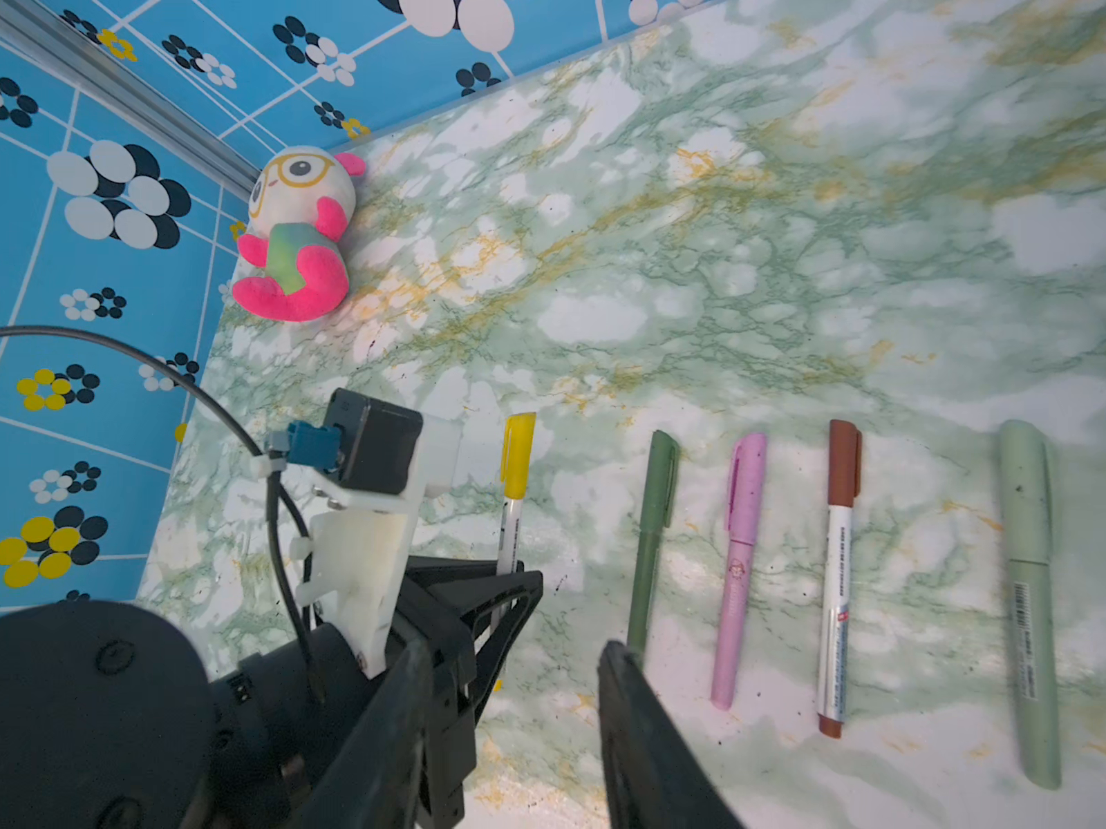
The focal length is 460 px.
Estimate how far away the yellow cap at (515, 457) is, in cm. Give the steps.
True span ≈ 4.0 cm
Edges: (510, 497), (521, 414)
Apparent span = √((521 - 510)² + (497 - 414)²) = 84 px
Distance from the camera = focal length × true span / apparent span = 460 × 4.0 / 84 = 21.9 cm
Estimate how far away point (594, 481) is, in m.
0.309
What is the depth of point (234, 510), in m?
0.505
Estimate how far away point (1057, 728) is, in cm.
18.2
